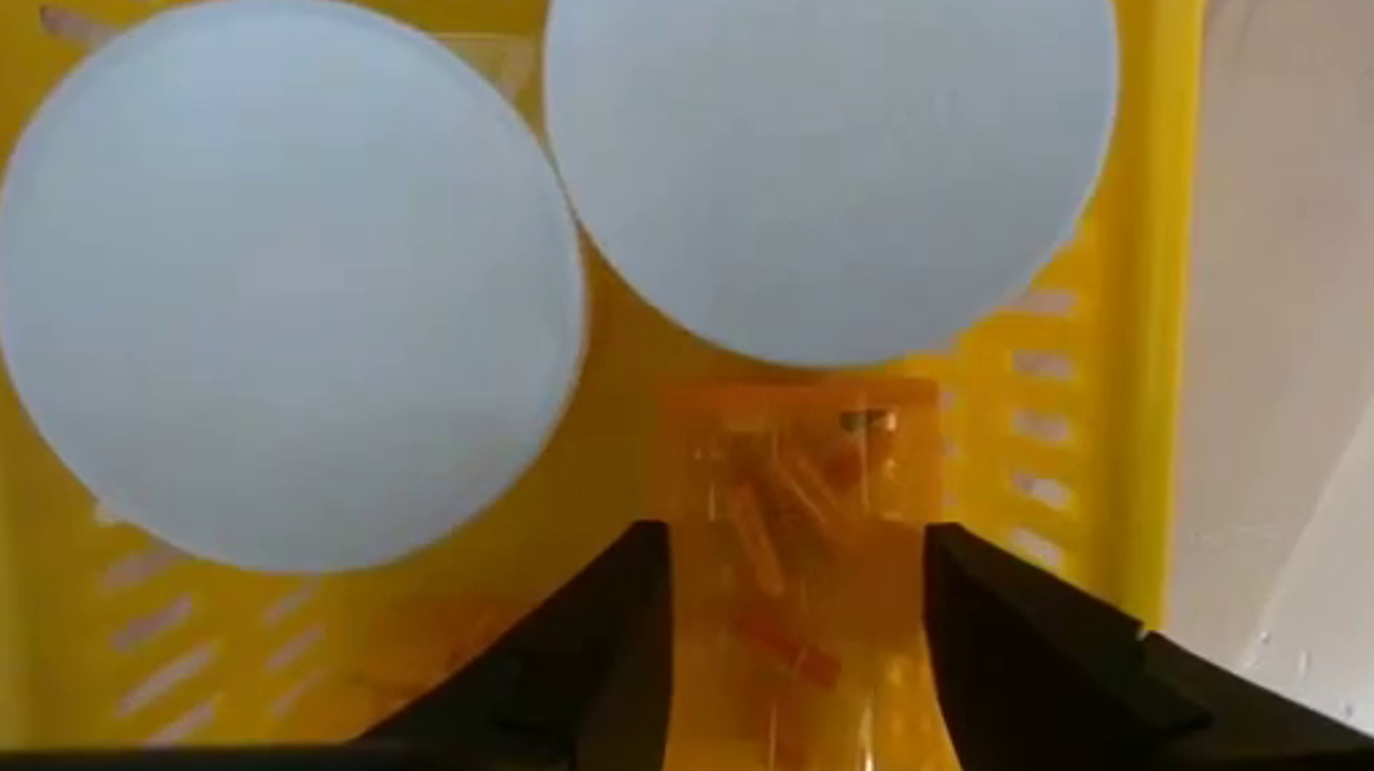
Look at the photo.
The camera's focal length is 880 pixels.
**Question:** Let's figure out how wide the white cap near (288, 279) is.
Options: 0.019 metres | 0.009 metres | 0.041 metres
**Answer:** 0.041 metres

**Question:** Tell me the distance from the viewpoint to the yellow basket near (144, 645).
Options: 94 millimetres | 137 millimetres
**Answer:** 94 millimetres

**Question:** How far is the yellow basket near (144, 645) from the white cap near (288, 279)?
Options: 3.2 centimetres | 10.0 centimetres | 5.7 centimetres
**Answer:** 5.7 centimetres

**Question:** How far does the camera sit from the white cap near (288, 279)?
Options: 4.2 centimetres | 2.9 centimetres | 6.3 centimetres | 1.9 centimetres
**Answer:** 6.3 centimetres

